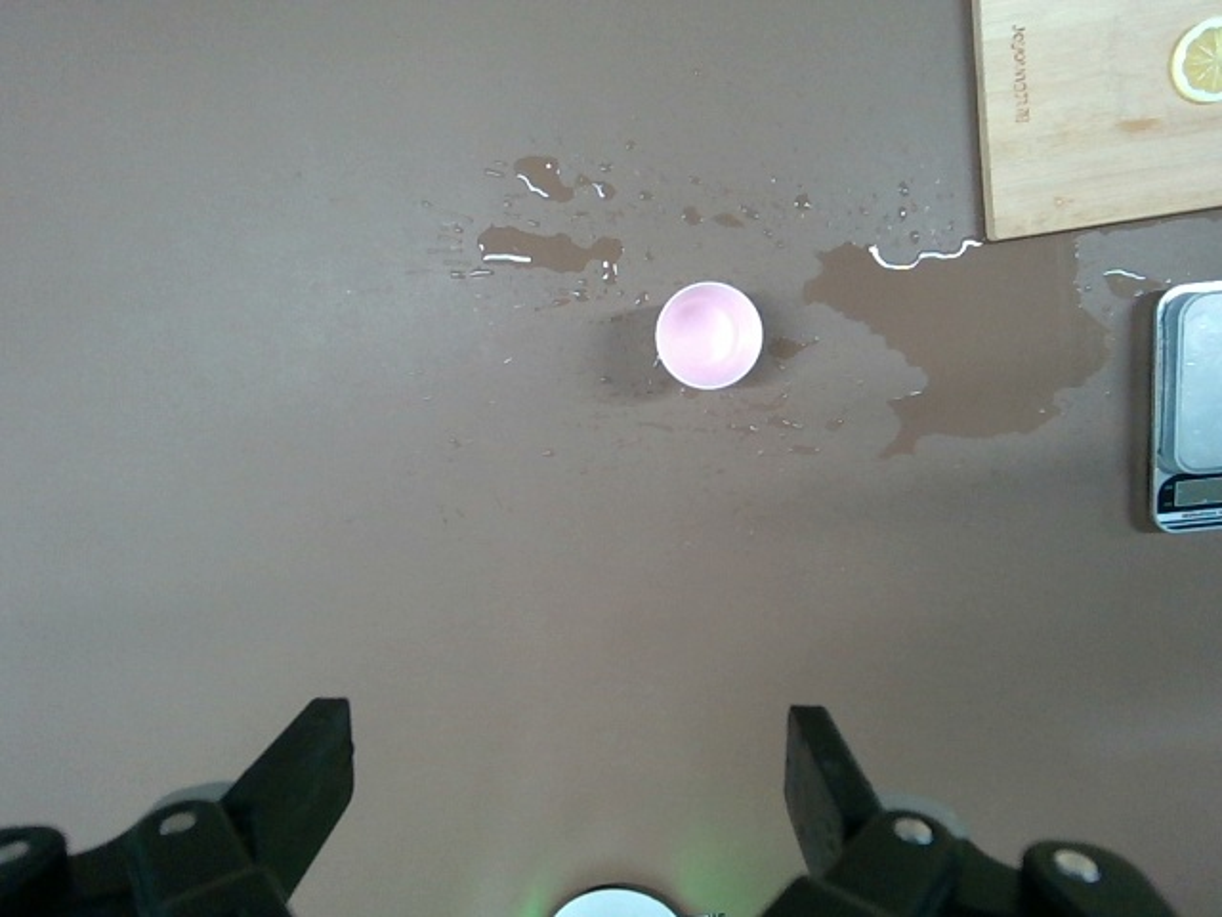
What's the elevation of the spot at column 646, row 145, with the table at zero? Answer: It's 0.000 m up.
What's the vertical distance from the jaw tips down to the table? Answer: The drop is 0.477 m.
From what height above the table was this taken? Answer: The camera is at 0.627 m.
